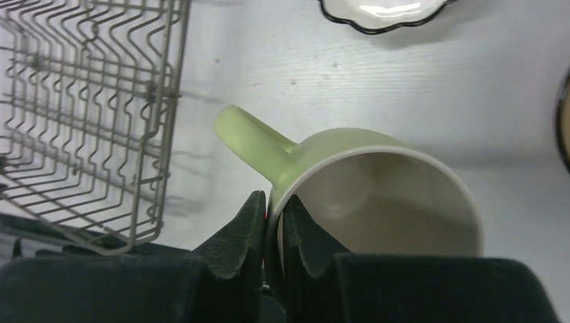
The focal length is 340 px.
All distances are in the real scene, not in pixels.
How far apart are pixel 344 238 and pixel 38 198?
56.9 centimetres

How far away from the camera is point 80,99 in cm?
45.9

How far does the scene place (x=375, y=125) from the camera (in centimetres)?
29.7

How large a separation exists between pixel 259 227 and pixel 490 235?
246 millimetres

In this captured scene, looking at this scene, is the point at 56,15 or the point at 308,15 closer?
the point at 308,15

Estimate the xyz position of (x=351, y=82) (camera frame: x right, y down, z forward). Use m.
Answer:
(0.059, -0.071, 0.301)

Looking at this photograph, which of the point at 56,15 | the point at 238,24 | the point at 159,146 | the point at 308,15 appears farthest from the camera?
the point at 56,15

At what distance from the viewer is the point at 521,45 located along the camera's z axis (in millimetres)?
244

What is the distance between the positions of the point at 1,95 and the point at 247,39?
470mm

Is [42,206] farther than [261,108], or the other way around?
[42,206]

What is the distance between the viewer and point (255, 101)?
1.134 feet

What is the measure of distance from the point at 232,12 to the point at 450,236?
0.299 meters

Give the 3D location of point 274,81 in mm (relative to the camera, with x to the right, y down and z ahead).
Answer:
(-10, -79, 333)

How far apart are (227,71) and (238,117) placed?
0.240m

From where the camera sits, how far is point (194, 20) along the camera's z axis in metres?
0.365

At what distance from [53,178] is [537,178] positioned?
0.605 meters

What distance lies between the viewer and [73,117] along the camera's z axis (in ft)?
1.530

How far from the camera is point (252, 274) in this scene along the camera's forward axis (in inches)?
3.08

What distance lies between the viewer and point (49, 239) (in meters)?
0.555

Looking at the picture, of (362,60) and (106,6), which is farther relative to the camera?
(106,6)

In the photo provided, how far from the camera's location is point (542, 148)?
9.73 inches

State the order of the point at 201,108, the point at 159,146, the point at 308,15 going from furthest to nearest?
the point at 159,146, the point at 201,108, the point at 308,15

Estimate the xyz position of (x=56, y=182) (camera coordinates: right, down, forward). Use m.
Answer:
(-0.351, 0.032, 0.509)
